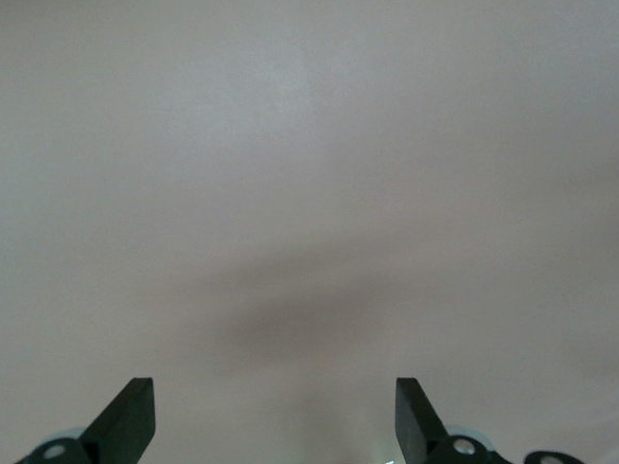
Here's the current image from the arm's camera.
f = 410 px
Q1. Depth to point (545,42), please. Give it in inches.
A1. 22.8 in

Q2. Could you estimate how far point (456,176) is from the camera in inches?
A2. 24.0 in

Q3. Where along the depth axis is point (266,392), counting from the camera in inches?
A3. 26.1 in

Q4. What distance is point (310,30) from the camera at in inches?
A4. 22.0 in

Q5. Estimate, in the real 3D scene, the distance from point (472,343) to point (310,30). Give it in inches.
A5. 21.1 in

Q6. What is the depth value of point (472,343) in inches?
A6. 26.2 in

